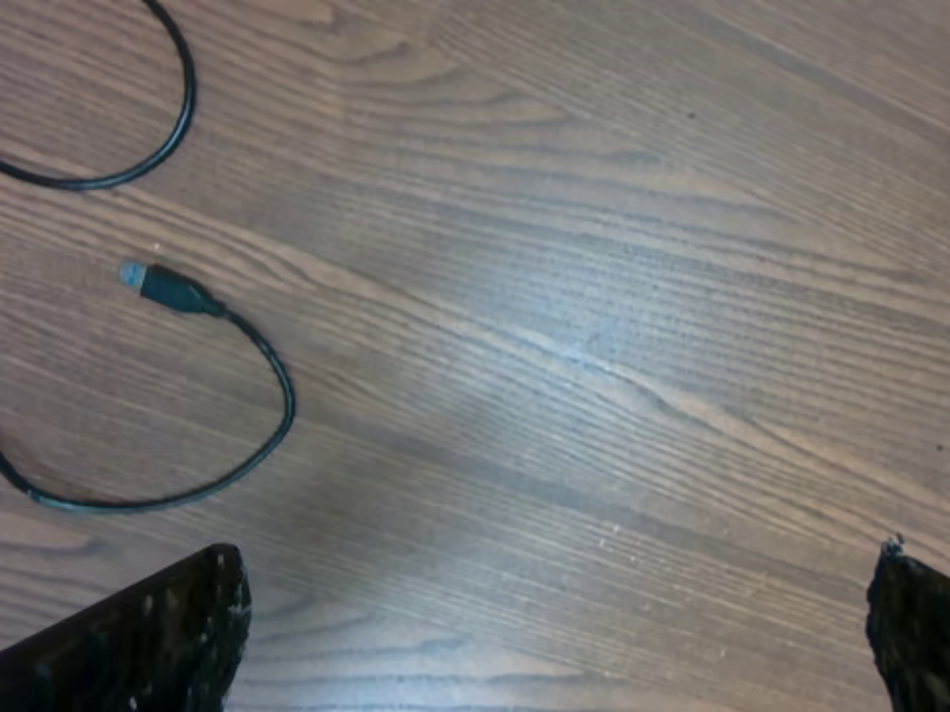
How far away from the fingertips is the small plug, in centimeters? Roughly is fine. Leave out the unit.
29
